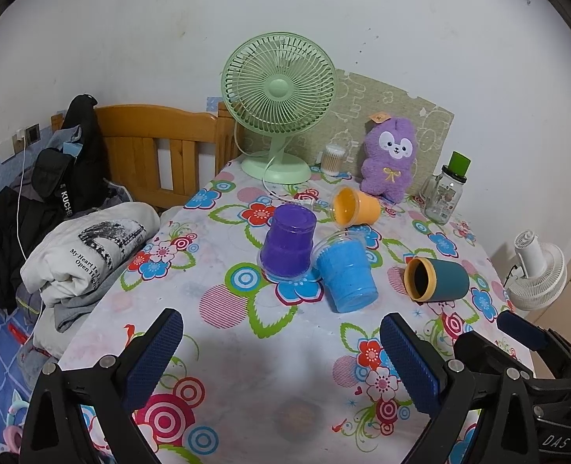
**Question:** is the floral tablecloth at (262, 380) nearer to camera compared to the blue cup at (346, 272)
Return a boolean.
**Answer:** true

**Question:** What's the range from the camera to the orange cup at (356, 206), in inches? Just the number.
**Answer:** 15.8

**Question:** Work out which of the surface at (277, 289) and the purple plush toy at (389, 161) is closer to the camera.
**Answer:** surface at (277, 289)

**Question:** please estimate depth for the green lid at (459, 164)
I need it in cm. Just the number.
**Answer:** 44.9

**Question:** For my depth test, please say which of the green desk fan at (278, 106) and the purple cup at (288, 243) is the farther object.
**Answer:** green desk fan

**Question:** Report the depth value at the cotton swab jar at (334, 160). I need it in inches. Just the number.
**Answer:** 23.7

